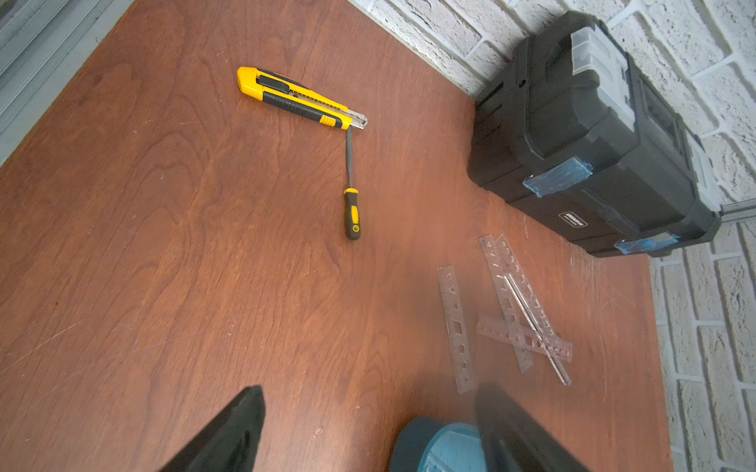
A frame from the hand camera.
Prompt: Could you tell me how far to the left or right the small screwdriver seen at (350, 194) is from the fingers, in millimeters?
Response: Left by 28 millimeters.

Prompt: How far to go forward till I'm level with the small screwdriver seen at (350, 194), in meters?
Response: 0.257 meters.

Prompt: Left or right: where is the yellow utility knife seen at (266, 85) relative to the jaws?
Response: Left.

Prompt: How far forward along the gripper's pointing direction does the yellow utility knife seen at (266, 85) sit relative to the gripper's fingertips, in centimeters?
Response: 28.6 centimeters.

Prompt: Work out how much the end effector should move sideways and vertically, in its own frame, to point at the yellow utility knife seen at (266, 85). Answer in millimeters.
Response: Left by 123 millimeters, then up by 99 millimeters.

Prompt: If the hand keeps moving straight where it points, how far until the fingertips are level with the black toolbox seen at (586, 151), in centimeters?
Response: 29.7 centimeters.

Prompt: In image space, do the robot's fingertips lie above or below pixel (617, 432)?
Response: Above.

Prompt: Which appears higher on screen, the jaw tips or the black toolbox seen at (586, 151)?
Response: The black toolbox seen at (586, 151).

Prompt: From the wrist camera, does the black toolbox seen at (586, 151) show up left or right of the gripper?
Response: Right.

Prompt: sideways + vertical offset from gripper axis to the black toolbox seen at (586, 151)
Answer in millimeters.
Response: Right by 282 millimeters, then up by 28 millimeters.

